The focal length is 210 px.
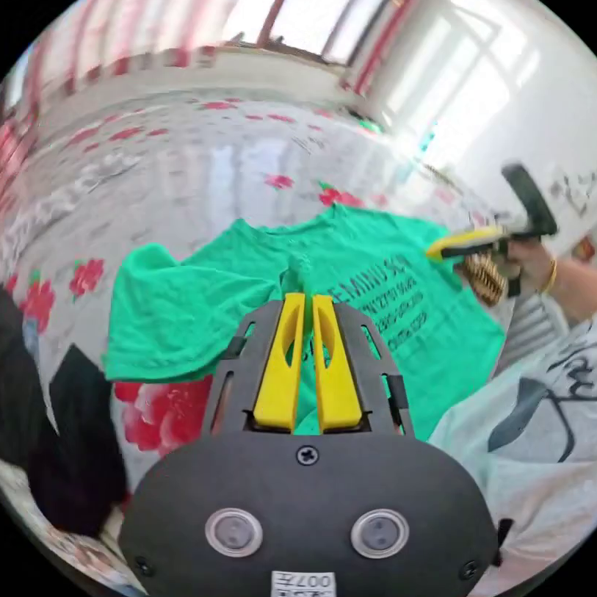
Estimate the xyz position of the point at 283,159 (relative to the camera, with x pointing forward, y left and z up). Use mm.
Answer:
(568, 52, 438)

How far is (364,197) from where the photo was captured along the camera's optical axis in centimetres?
56.5

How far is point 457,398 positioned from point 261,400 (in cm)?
40.1

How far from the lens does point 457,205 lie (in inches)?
34.92

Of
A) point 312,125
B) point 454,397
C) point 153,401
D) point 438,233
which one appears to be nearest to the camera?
point 153,401

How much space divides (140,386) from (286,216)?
404mm

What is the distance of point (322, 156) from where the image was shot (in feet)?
2.170

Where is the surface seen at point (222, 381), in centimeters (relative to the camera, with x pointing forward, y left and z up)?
(7.2, 2.9, -3.1)

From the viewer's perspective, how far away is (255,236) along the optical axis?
352 millimetres

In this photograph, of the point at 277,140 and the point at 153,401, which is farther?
the point at 277,140

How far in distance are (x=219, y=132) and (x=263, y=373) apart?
0.878 meters

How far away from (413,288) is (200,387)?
430 millimetres

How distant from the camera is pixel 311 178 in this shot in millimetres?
541

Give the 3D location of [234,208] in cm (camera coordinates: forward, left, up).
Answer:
(40.0, 13.6, 18.7)

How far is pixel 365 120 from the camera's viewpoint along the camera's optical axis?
138.7 cm

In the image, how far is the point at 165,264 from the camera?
281 millimetres

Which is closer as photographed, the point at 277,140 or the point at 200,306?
the point at 200,306

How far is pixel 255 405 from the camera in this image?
66 millimetres

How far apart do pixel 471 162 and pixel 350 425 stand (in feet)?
5.959

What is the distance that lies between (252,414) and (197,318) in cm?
22.8

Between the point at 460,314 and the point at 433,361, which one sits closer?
the point at 433,361

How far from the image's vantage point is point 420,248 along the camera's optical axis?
19.32 inches

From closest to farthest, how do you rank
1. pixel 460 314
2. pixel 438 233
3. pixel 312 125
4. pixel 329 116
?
1. pixel 460 314
2. pixel 438 233
3. pixel 312 125
4. pixel 329 116
